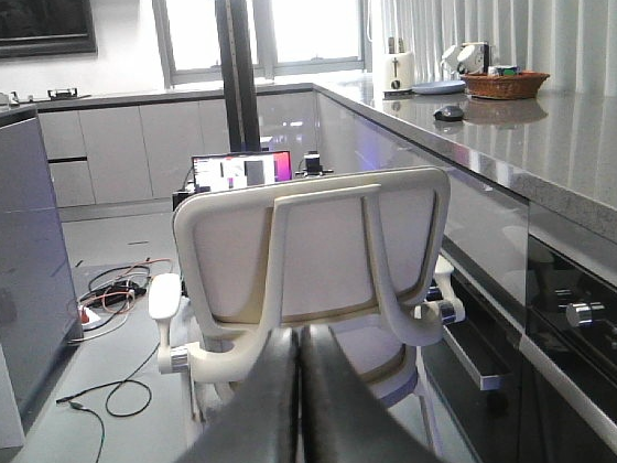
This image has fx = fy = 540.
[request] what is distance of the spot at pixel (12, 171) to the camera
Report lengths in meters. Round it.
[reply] 1.8
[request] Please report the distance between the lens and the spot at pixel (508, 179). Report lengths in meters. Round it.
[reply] 0.9
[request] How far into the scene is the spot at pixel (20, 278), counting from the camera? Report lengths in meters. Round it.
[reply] 1.8
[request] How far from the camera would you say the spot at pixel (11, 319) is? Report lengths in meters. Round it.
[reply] 1.7
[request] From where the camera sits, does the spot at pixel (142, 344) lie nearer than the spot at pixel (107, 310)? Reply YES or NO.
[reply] YES
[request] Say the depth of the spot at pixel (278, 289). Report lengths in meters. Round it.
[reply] 0.8
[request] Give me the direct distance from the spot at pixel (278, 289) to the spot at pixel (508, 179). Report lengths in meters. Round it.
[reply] 0.4
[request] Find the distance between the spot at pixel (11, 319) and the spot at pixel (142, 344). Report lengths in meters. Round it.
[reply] 0.6
